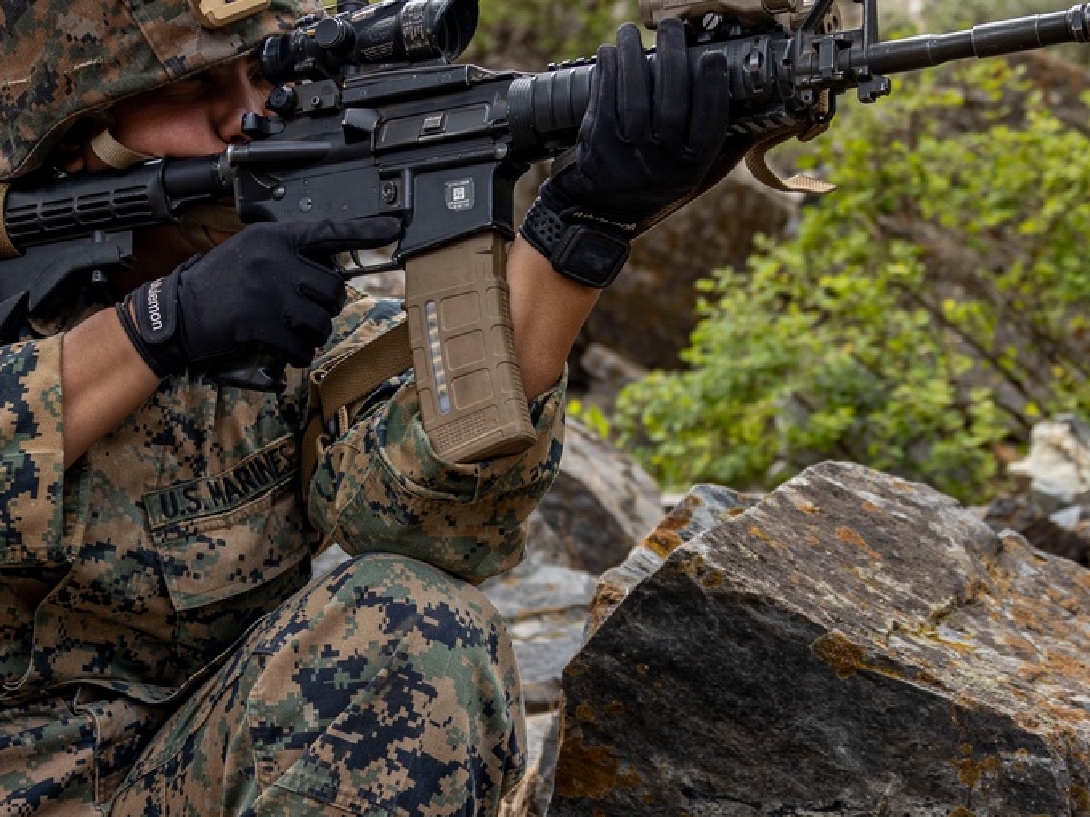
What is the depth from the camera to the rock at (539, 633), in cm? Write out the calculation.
Edge pixels: (539, 558), (539, 709)
True size across the view ≈ 38.7 cm
Size in pixels = 709 − 558 = 151 px
Focal length ≈ 1840 px
Depth = focal length × true size ÷ size in pixels = 1840 × 38.7 ÷ 151 = 471.6 cm
